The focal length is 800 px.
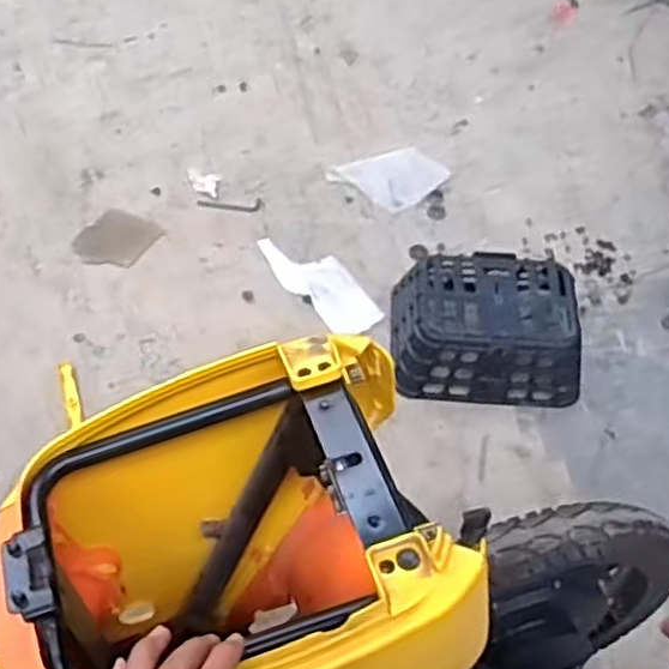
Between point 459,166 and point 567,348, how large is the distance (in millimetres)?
577

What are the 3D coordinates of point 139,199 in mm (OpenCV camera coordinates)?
(-389, -257, 1624)

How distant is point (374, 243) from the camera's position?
1597 millimetres

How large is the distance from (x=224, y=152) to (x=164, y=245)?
29.2cm

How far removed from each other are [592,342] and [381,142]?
0.654 metres

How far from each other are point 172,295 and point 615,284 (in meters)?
0.818

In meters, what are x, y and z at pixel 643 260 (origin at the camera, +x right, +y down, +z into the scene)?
(0.579, -0.126, 1.620)

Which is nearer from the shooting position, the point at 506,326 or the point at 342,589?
the point at 342,589

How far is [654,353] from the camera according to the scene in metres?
1.480

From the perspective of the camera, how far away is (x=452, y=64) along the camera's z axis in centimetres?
201.1

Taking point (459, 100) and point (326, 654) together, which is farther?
point (459, 100)

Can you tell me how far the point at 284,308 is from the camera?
4.776ft

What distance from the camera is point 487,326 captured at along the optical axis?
132.2 centimetres

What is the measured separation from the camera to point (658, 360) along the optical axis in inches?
57.97

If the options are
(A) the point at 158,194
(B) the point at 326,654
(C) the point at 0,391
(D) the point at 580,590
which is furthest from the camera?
(A) the point at 158,194

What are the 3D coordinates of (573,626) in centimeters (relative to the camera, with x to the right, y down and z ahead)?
(25.6, 31.4, 84.0)

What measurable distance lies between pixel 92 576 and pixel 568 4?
201.1 centimetres

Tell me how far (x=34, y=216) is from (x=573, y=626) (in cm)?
124.2

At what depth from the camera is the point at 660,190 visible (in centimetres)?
177.0

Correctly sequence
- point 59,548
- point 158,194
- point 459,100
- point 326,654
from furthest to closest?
point 459,100 > point 158,194 > point 59,548 > point 326,654

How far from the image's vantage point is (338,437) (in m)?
0.585

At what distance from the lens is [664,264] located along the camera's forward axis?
1.613 m

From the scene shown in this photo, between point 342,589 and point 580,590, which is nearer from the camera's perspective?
point 342,589
